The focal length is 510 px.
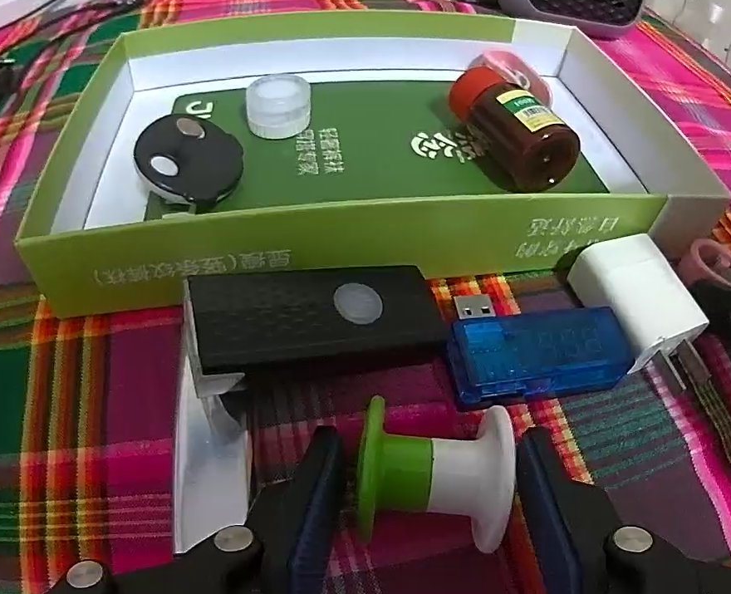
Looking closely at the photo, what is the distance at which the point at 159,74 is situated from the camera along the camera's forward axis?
0.742 feet

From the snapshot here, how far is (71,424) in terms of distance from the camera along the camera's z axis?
4.98 inches

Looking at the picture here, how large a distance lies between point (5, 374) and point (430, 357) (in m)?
0.134

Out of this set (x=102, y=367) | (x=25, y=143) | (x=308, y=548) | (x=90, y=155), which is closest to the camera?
(x=308, y=548)

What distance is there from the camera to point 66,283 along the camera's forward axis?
0.134 metres

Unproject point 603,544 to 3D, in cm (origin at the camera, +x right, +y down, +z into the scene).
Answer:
(3.8, 4.1, 7.1)

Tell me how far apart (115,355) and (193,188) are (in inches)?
2.39

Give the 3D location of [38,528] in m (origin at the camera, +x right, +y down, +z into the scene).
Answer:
(-0.090, 0.060, 0.107)

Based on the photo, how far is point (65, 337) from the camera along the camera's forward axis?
0.143 m

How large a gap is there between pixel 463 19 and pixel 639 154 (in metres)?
0.111

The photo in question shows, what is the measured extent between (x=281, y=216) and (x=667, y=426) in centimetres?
12.8

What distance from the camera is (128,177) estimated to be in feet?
0.615

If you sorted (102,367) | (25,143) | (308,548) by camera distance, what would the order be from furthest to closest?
(25,143)
(102,367)
(308,548)

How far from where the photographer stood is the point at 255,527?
0.272 feet

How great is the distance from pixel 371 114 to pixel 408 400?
13.7 centimetres

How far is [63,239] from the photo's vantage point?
121mm

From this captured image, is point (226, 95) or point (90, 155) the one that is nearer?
point (90, 155)

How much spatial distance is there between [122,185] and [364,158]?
9.8 cm

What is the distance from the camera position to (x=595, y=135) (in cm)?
22.6

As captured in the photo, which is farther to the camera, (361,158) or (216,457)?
(361,158)

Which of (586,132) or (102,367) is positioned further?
(586,132)

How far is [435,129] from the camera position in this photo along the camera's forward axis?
8.48 inches

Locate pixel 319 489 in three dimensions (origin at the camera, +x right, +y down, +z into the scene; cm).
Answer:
(-1.0, 3.7, 9.4)
